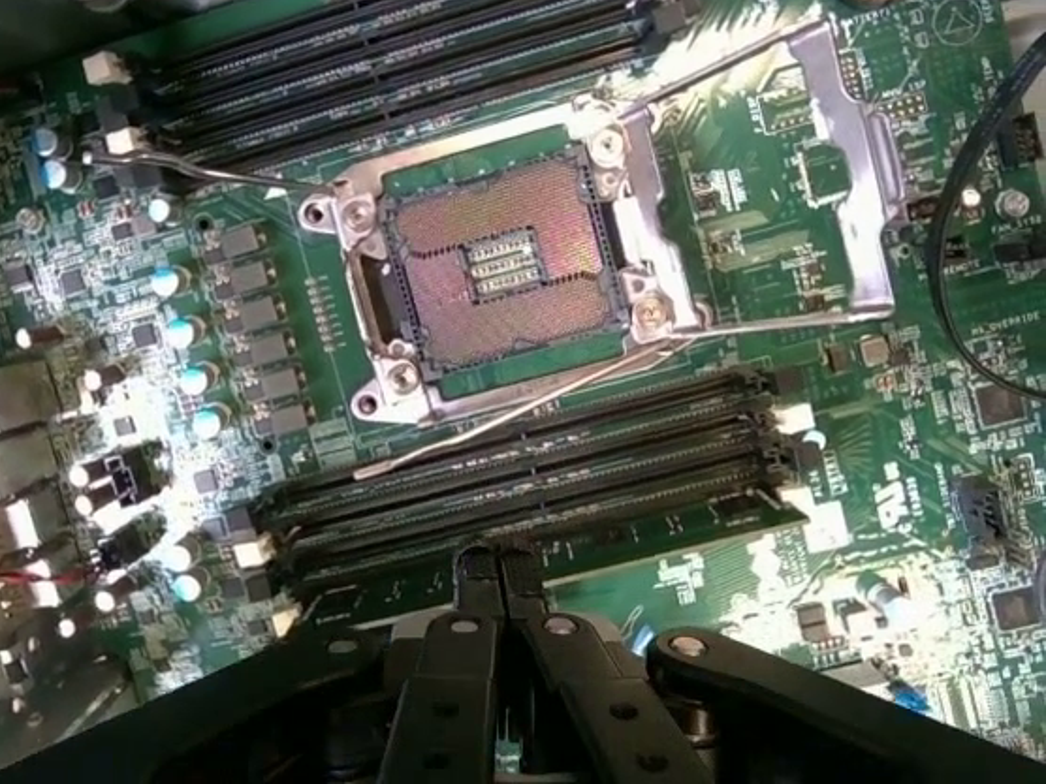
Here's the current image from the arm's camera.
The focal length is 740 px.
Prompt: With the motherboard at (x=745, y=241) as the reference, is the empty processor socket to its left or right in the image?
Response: Left

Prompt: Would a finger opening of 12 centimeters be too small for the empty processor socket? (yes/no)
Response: No

